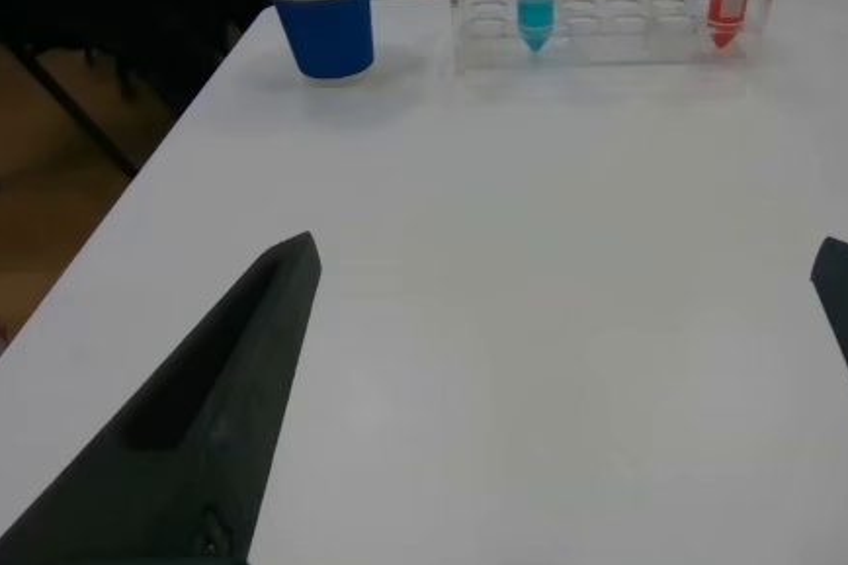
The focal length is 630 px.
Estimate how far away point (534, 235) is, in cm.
34.9
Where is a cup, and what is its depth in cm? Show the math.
Location: (321, 10)
Opposite edges: (279, 10), (371, 5)
Apparent span = √((371 − 279)² + (10 − 5)²) = 92 px
Physical span ≈ 6.4 cm
Distance from the camera = focal length × physical span ÷ apparent span = 630 × 6.4 ÷ 92 = 43.8 cm
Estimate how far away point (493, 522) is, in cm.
23.1
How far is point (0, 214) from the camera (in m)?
1.588
